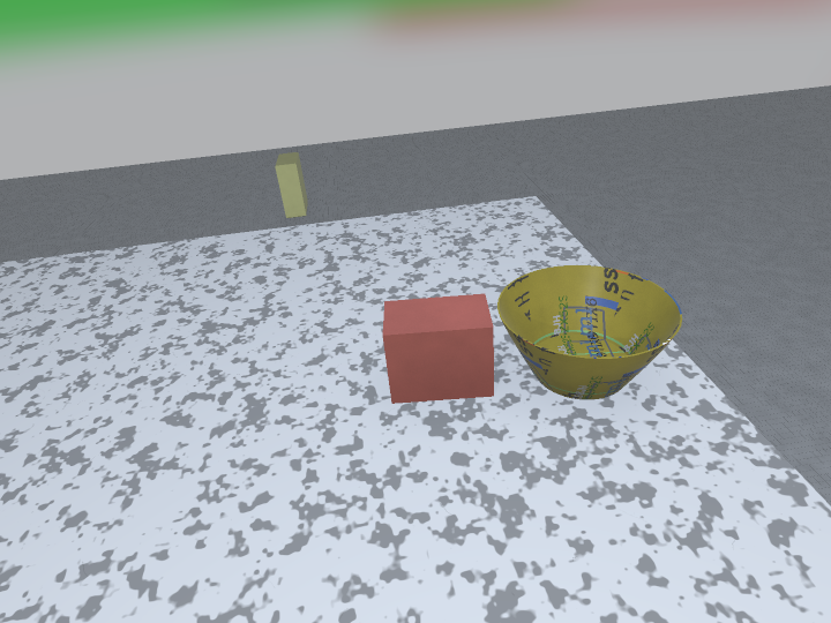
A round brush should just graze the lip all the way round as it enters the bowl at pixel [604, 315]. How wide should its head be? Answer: 108 mm
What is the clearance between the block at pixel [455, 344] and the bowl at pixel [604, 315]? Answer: 6 mm
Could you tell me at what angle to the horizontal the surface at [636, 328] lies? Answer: 64°
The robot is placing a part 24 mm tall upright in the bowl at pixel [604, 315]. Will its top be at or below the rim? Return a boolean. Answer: True
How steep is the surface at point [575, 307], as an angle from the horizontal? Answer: 64°
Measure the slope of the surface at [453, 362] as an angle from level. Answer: 90°
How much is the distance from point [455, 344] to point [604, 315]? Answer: 123 mm
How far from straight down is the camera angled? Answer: 58°
